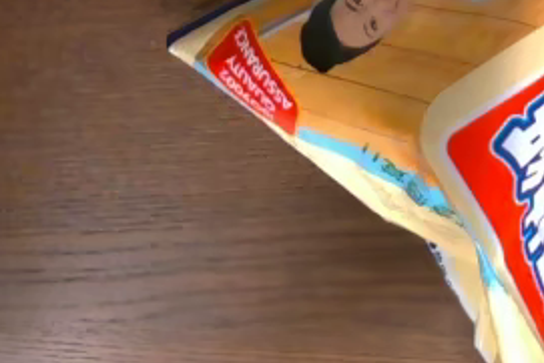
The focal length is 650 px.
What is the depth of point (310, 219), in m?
0.200
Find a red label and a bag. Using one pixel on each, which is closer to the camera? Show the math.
Red label: at (237, 63), depth ≈ 14.8 cm
Bag: at (524, 61), depth ≈ 12.3 cm
Compare the depths: 12.3 < 14.8
Answer: bag
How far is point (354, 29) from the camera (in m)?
0.136
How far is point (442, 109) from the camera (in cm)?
12.3
